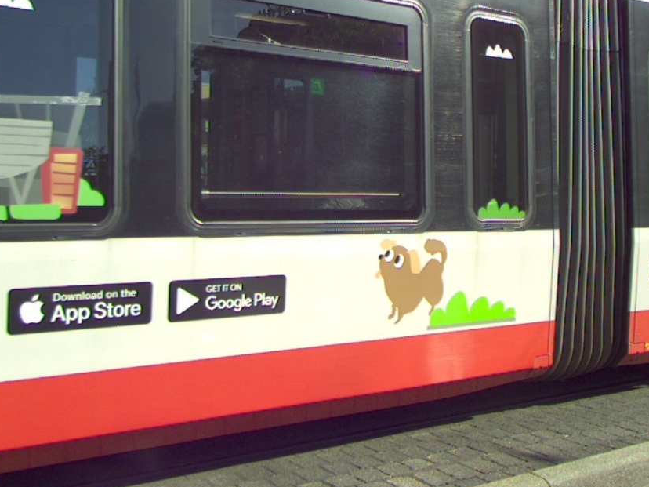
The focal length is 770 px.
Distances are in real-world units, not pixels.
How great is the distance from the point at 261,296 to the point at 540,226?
79.3 inches

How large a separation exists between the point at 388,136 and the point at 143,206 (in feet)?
12.9

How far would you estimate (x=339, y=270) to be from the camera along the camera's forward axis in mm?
4055

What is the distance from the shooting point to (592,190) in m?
5.23

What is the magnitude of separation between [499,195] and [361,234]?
1144 mm

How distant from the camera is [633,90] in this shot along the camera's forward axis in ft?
18.3

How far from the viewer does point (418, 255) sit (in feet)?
14.3

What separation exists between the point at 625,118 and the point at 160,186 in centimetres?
362

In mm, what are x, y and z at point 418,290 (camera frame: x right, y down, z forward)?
(524, 249, 4382)

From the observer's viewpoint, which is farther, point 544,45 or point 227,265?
point 544,45

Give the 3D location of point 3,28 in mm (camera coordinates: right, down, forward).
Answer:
(-2263, -1454, 5307)

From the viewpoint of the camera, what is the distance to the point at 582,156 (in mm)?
5329

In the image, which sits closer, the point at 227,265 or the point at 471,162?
the point at 227,265

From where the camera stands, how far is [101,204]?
11.0ft

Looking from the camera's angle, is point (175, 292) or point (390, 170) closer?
point (175, 292)

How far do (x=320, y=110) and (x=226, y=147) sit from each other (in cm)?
321

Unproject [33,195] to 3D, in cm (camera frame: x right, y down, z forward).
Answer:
(-122, -19, 319)

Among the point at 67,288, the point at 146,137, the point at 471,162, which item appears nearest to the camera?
the point at 67,288

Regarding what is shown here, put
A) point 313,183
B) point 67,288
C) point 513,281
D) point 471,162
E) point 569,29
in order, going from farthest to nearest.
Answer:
point 313,183
point 569,29
point 513,281
point 471,162
point 67,288

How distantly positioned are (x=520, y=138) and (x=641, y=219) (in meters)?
1.10

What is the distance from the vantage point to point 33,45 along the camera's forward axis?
5.36m

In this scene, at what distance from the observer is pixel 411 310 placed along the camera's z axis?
4336 millimetres

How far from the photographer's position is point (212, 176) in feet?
11.9
